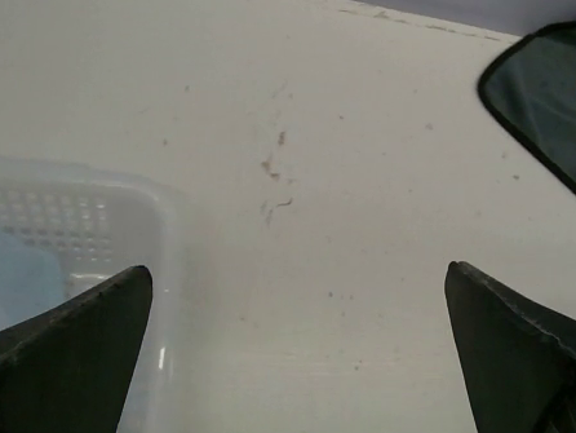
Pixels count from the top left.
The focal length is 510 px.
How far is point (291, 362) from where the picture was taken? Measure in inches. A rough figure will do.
Around 16 in.
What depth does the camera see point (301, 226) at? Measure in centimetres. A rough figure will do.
Around 45 cm.
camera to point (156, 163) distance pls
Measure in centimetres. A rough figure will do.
Around 45 cm.
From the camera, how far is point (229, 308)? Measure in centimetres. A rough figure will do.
Around 41 cm.
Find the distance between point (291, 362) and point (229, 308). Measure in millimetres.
Around 65 mm.
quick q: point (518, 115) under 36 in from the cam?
Yes.
